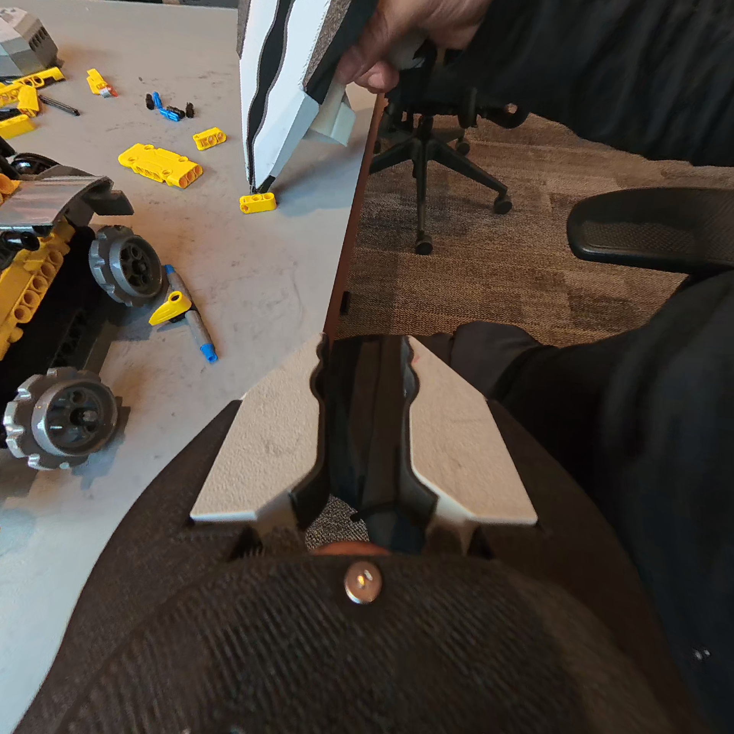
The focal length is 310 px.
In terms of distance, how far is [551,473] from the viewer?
2.83 inches

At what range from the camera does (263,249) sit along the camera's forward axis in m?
0.195

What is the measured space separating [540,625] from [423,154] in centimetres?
129.2

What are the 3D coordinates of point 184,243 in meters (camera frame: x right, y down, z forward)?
(-0.117, -0.079, 0.197)

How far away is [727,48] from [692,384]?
21.2cm

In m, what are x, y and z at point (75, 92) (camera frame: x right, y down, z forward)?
(-0.264, -0.248, 0.278)

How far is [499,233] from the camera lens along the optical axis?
1.165 m

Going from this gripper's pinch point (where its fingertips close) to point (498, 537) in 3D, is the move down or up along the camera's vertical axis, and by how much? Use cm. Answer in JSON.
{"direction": "down", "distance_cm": 4.8}

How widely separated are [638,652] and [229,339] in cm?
17.6

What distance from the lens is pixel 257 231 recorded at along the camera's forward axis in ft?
0.665

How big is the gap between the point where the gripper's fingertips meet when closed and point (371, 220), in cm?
117.6

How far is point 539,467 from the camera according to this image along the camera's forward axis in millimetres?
73

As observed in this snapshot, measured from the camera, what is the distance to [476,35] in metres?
0.195

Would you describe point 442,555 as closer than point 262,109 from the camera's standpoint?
Yes

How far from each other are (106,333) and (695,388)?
277 mm

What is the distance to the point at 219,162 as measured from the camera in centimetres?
23.5

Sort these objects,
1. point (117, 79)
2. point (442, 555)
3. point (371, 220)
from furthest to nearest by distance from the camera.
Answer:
point (371, 220)
point (117, 79)
point (442, 555)

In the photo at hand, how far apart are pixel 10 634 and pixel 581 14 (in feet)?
1.306

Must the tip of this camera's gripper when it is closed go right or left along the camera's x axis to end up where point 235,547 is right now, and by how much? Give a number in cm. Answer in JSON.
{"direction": "left", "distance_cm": 2.5}

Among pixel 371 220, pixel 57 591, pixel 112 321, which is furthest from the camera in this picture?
pixel 371 220

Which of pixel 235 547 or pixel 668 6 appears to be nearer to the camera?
pixel 235 547

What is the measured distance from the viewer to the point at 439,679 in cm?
4.0

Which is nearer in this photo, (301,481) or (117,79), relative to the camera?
(301,481)

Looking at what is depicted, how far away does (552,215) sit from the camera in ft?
3.978

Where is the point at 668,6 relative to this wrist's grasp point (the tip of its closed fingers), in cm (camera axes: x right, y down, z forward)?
(16.8, -18.6, 2.0)

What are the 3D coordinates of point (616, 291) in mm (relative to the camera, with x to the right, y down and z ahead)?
(854, -257, 1052)

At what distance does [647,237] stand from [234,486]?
1.153ft
